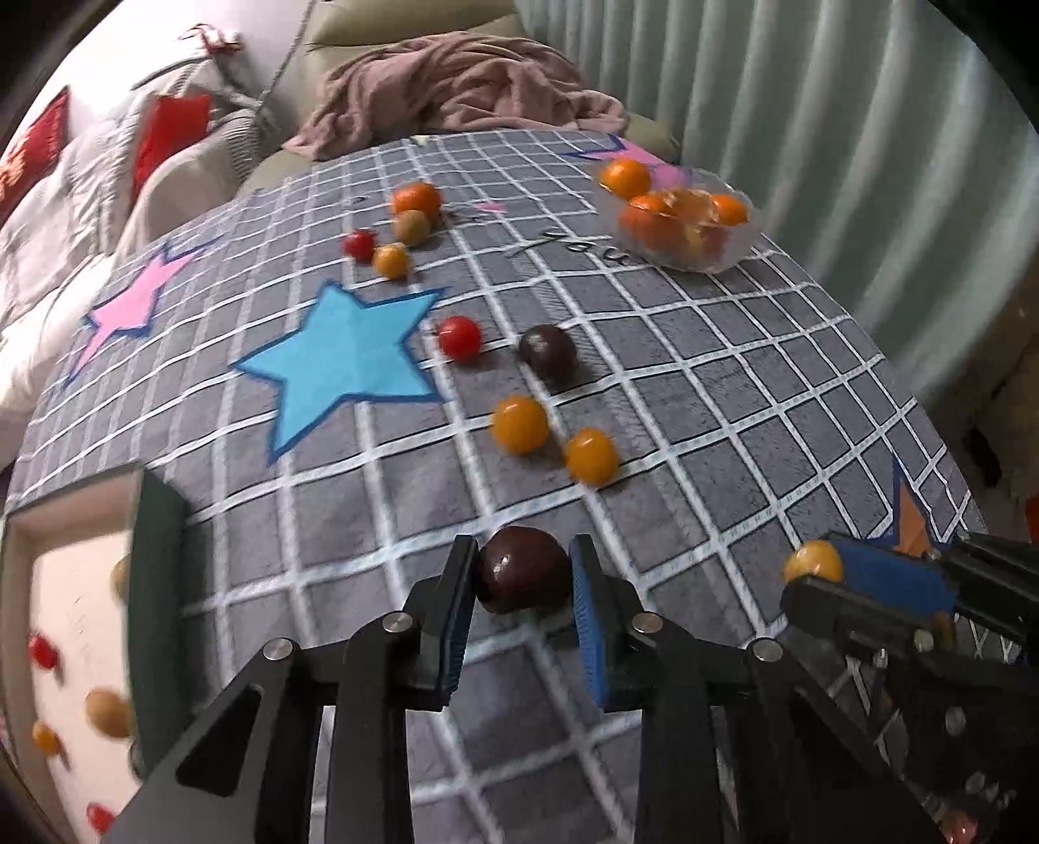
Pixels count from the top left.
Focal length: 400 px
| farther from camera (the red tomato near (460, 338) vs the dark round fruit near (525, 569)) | red tomato |
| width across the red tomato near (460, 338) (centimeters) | 2 |
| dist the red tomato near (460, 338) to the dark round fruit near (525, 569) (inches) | 4 |
